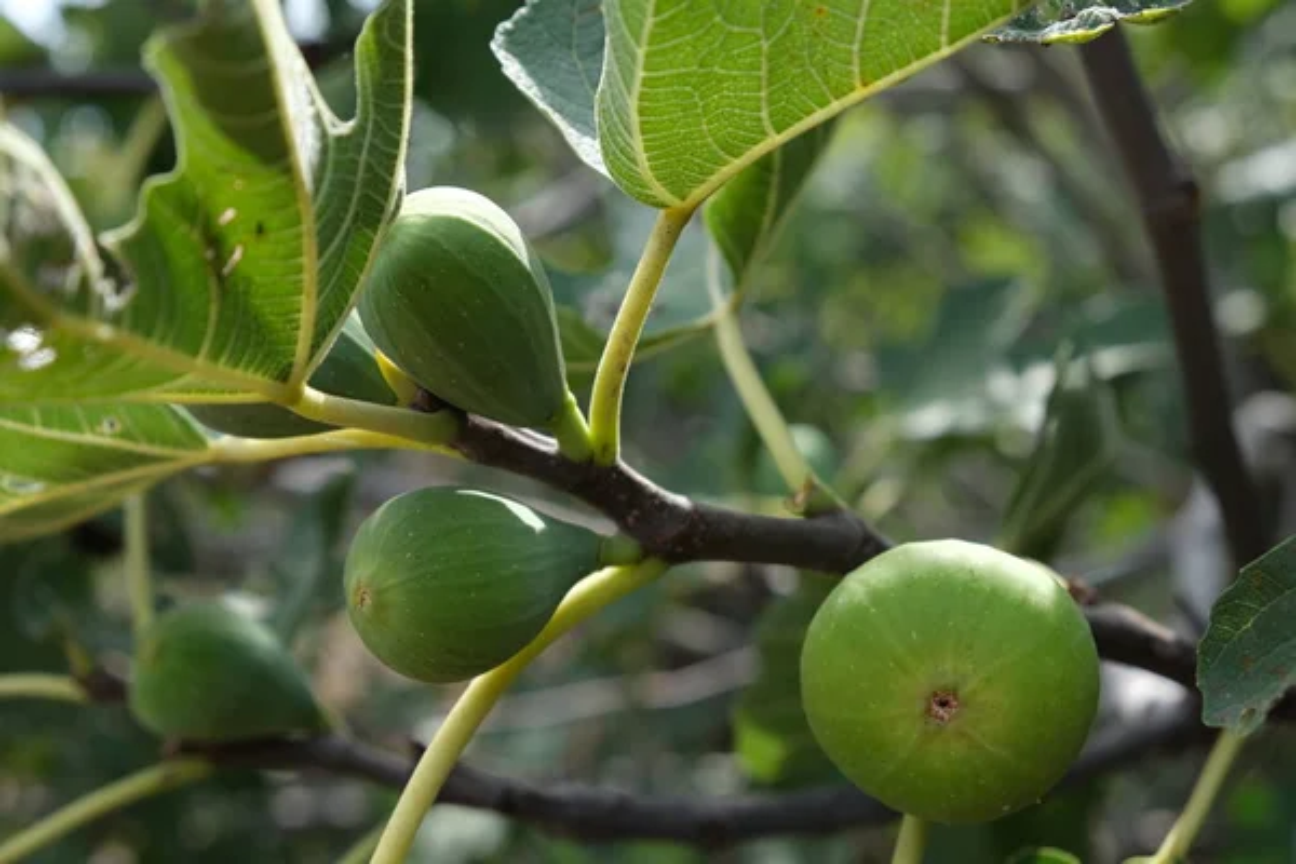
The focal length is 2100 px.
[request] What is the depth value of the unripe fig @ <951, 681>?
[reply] In this image, the depth of the unripe fig @ <951, 681> is roughly 30.3 cm.
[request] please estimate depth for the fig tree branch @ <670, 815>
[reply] The distance from the camera to the fig tree branch @ <670, 815> is 42.8 cm.
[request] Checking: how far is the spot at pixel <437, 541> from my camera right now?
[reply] The spot at pixel <437, 541> is at a depth of 31.5 cm.
